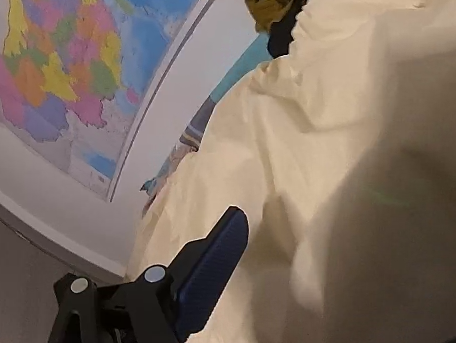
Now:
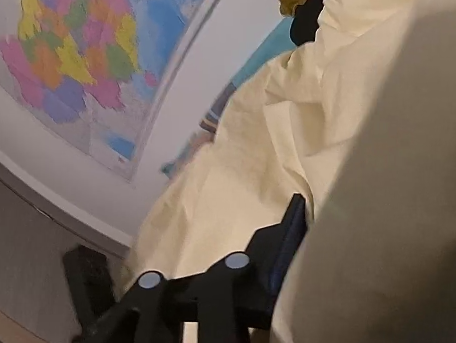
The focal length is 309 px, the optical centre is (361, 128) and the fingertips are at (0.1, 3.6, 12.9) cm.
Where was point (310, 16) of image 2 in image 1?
[284, 31]
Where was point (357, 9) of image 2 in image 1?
[324, 21]
